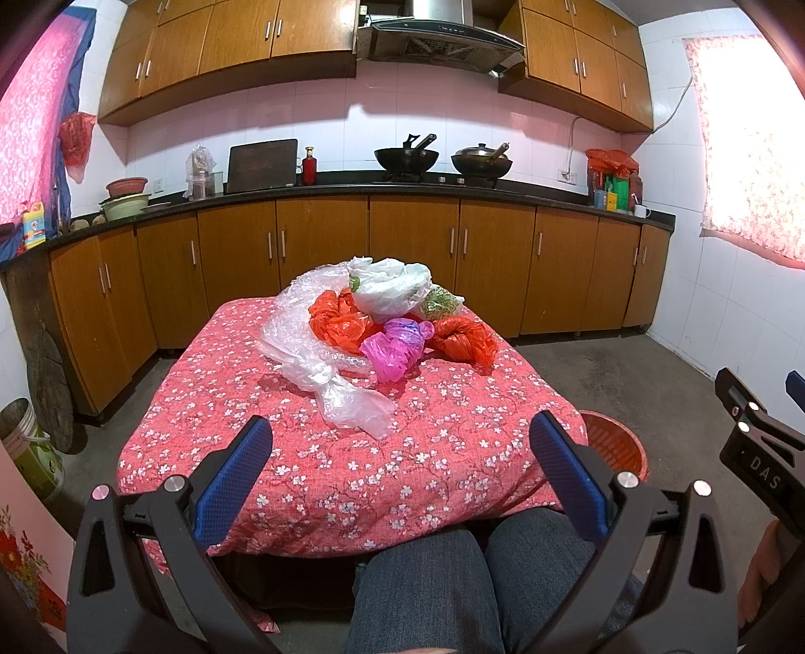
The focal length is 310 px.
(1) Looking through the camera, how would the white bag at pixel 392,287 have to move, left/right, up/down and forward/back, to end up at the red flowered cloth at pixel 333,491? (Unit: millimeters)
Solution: left: 47 mm / down: 196 mm / back: 163 mm
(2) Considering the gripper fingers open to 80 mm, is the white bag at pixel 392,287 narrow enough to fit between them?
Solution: no
